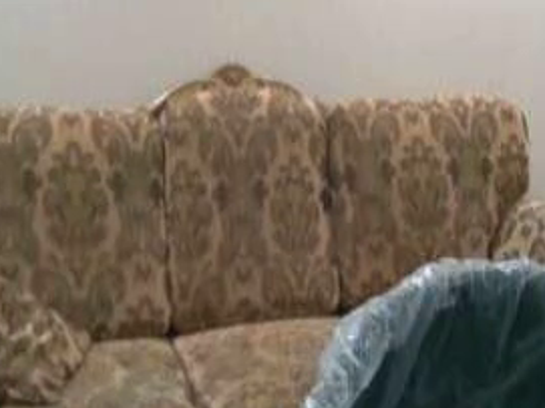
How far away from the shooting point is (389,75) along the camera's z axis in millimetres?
2537

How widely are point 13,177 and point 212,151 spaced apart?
1.898ft

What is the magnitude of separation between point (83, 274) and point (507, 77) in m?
1.791

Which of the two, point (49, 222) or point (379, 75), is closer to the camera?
point (49, 222)

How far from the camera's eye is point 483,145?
2.272 m

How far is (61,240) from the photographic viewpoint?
1872 millimetres

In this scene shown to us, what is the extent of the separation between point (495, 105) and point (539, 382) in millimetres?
2147

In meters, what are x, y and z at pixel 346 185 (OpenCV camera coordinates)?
(0.244, -0.044, 2.151)

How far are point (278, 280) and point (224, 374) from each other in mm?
492

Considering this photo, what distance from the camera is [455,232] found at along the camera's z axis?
220.8cm

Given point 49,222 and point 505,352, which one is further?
point 49,222

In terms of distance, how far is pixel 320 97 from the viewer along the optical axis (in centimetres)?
246.6

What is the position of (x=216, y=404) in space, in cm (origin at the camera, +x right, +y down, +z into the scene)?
(-12.8, 34.0, 146.2)

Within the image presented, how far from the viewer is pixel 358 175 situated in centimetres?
215.8

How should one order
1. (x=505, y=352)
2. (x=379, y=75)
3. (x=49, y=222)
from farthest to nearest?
1. (x=379, y=75)
2. (x=49, y=222)
3. (x=505, y=352)

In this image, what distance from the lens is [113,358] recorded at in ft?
5.636

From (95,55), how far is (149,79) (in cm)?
18.8

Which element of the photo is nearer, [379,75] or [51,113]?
[51,113]

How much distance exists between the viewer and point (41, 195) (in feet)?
6.138

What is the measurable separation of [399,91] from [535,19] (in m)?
0.661

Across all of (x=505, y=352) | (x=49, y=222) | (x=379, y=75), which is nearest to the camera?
(x=505, y=352)

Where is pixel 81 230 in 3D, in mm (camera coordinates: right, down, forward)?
(-552, 57, 1894)

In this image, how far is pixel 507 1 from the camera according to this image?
8.718 ft
